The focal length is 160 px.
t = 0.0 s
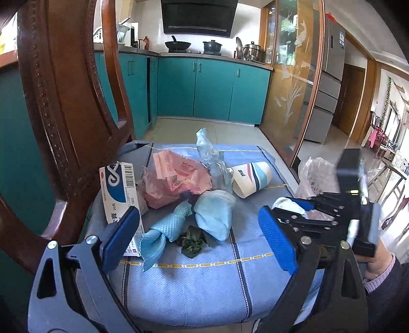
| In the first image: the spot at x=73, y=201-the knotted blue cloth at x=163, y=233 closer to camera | The spot at x=73, y=201 |
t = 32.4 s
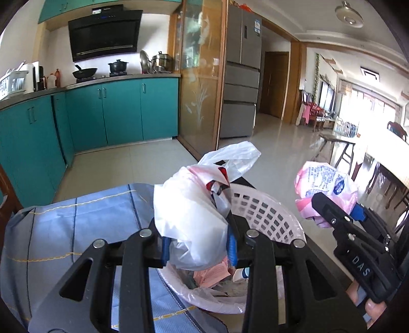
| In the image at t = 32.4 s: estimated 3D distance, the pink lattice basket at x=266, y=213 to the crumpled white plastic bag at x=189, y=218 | 307mm |
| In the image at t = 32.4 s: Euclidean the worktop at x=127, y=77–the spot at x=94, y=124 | 606mm |
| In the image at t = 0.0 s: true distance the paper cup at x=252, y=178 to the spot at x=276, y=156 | 1217mm |
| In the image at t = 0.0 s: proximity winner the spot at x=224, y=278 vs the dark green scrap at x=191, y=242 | The spot at x=224, y=278 |
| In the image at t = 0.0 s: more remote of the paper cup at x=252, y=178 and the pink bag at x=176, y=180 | The paper cup |
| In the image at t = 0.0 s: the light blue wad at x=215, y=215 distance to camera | 225mm |
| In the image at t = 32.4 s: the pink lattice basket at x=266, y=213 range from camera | 329mm |
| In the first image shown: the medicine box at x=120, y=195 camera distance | 191mm |
